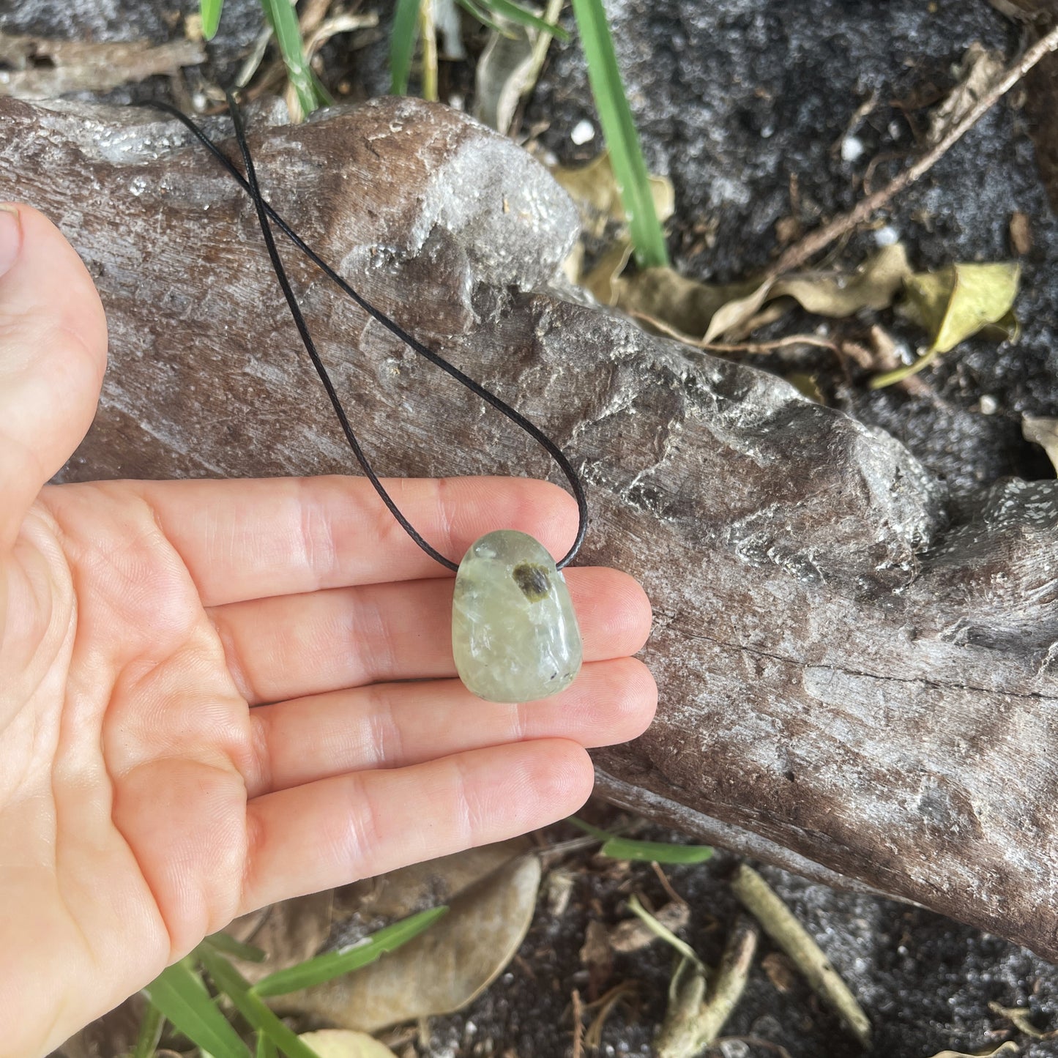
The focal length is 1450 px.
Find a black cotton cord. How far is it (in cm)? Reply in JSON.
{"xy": [392, 326], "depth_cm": 26.9}
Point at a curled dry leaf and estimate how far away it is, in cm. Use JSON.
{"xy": [750, 296], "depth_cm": 31.4}
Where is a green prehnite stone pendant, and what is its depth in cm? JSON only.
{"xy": [513, 620], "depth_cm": 25.0}
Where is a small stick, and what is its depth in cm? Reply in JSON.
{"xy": [801, 950], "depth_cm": 30.5}
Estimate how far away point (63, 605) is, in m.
0.246
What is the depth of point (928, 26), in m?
0.319
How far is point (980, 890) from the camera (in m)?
0.260
